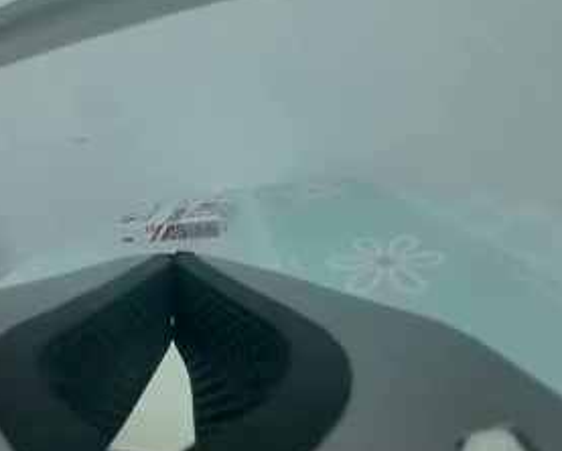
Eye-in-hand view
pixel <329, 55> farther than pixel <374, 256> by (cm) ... 33.1
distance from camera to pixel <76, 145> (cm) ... 85.2
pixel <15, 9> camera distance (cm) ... 55.7
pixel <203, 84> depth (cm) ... 81.9
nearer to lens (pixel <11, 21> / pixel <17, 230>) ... pixel <11, 21>
